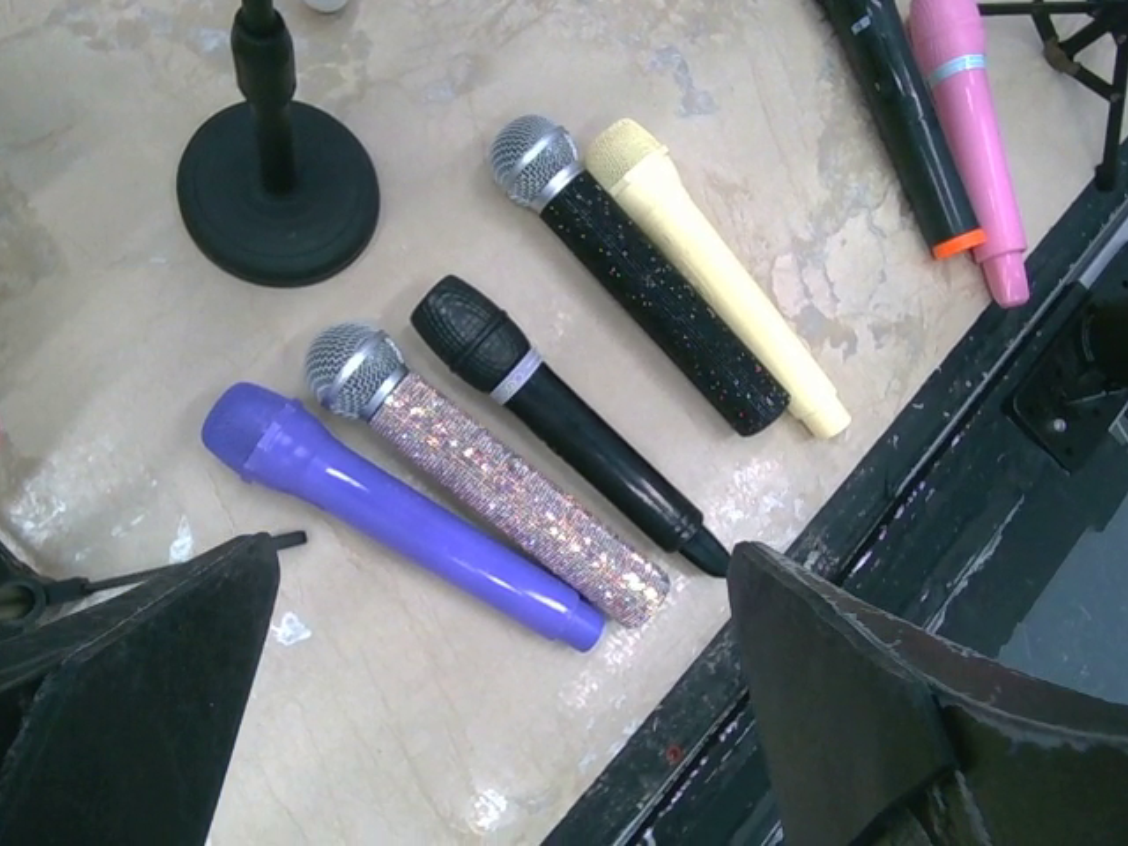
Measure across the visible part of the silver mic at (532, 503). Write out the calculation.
True size ≈ 22.9 cm
Edge pixels: (315, 340), (661, 600)
Size in the image = √((661 - 315)² + (600 - 340)²) = 433 px
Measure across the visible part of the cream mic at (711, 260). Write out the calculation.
True size ≈ 23.4 cm
Edge pixels: (602, 130), (849, 425)
Size in the image = √((849 - 602)² + (425 - 130)²) = 385 px
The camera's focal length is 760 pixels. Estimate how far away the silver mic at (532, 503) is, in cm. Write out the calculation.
Depth = focal length × true size / size in the image = 760 × 22.9 / 433 = 40.2 cm
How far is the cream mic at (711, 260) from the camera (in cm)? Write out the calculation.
Depth = focal length × true size / size in the image = 760 × 23.4 / 385 = 46.2 cm
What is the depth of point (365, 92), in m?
0.458
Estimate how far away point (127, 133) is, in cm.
42.1
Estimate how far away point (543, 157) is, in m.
0.428
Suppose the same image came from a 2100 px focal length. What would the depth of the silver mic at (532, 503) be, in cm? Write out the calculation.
Depth = focal length × true size / size in the image = 2100 × 22.9 / 433 = 111.1 cm
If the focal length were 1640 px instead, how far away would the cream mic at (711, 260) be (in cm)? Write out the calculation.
Depth = focal length × true size / size in the image = 1640 × 23.4 / 385 = 99.7 cm
